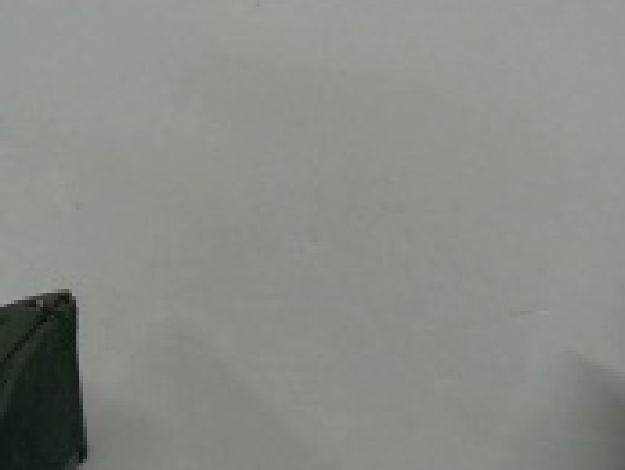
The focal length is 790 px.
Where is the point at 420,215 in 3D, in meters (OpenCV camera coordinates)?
(0.017, -0.003, 0.125)

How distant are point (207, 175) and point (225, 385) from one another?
3.6cm

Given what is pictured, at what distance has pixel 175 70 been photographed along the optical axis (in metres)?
0.141

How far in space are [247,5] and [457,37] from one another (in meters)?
0.039

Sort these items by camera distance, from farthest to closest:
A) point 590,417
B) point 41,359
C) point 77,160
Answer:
1. point 77,160
2. point 590,417
3. point 41,359

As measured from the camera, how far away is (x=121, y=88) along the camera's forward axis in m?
0.138

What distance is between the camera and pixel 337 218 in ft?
0.409

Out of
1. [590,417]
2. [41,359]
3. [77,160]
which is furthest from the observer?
[77,160]

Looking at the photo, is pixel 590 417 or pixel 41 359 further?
pixel 590 417

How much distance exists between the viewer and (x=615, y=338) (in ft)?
0.376

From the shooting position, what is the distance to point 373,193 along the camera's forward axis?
0.418 feet

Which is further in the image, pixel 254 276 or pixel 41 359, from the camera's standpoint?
pixel 254 276

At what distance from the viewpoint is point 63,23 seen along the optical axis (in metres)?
0.147

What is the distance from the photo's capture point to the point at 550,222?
125 mm

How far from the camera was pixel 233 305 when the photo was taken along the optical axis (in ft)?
0.381

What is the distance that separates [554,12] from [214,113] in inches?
2.65

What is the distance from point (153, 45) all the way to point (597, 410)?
97 mm

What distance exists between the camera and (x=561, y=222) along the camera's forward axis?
0.125 metres

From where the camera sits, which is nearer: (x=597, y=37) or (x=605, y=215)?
(x=605, y=215)

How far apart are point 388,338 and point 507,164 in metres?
0.038

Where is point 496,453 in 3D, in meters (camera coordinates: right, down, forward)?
(0.025, 0.030, 0.105)

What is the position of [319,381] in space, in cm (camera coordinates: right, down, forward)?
(0.1, 2.1, 11.0)

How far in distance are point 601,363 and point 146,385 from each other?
6.5 cm
